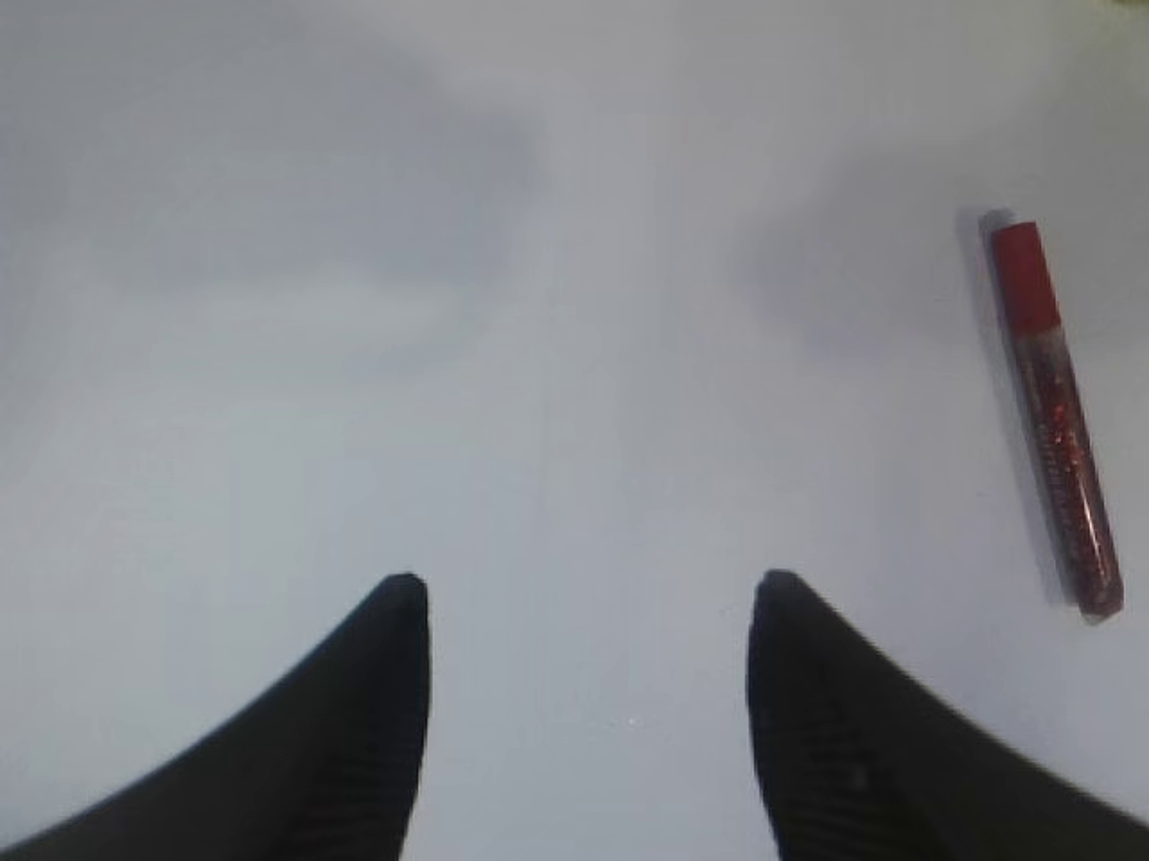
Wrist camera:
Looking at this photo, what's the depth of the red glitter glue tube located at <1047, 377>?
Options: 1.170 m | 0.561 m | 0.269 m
0.269 m

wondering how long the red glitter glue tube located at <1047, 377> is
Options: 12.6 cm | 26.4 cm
12.6 cm

